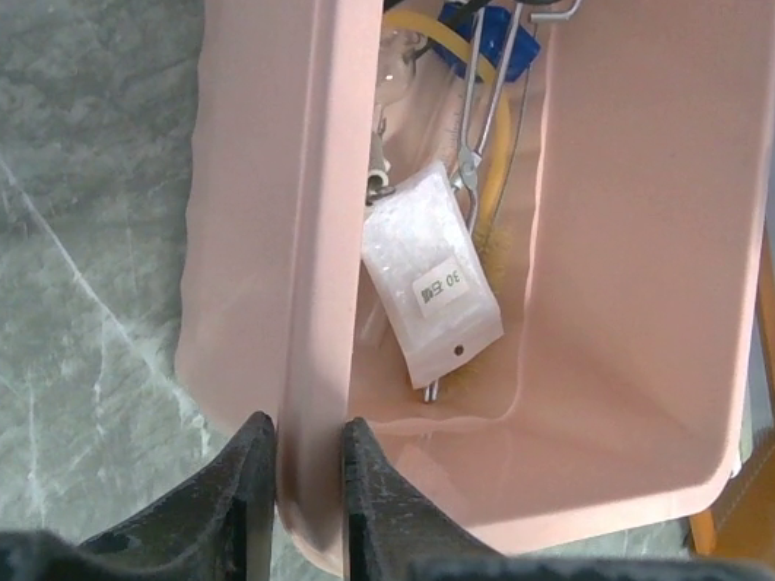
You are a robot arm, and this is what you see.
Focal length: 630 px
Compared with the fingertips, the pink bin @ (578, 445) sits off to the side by 11.4 centimetres right.
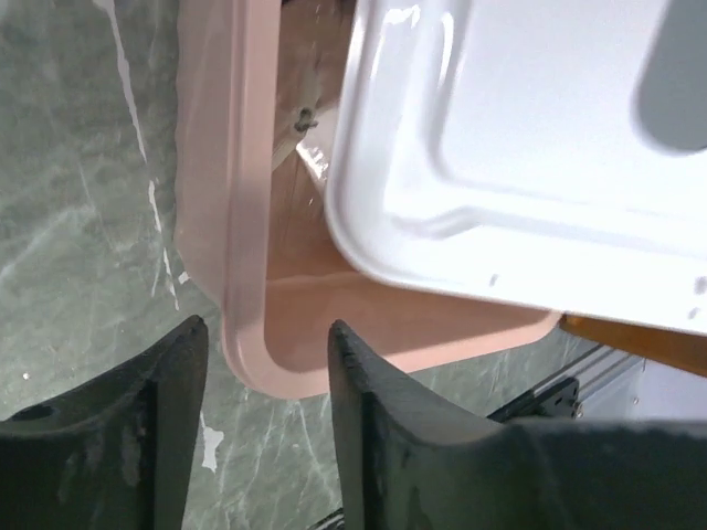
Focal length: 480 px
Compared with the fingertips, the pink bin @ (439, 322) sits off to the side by 8.3 centimetres right.
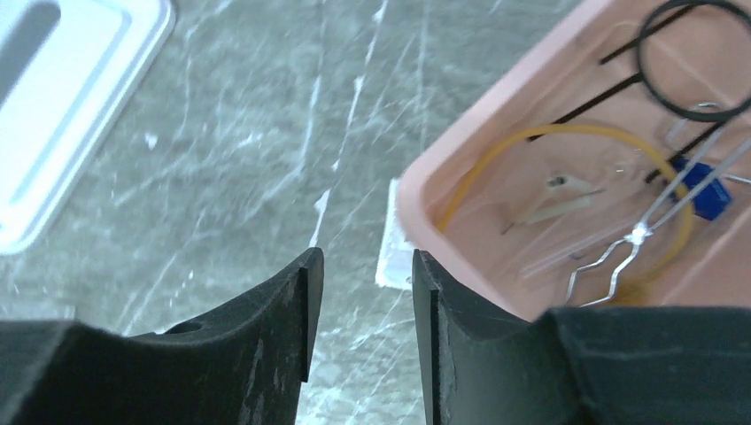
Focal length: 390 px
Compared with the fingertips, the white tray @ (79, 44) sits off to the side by 29.0 centimetres left.
